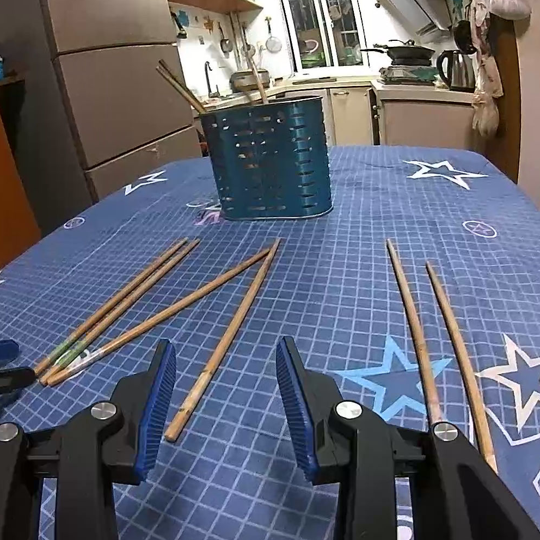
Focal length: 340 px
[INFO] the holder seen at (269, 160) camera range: 36.9 centimetres
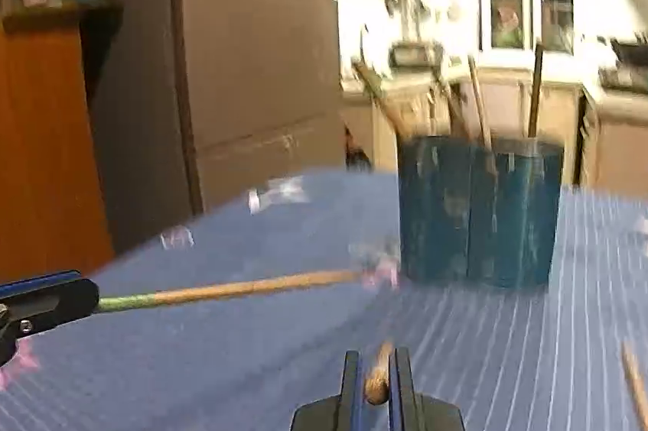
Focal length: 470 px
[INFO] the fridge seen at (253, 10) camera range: 91.5 centimetres
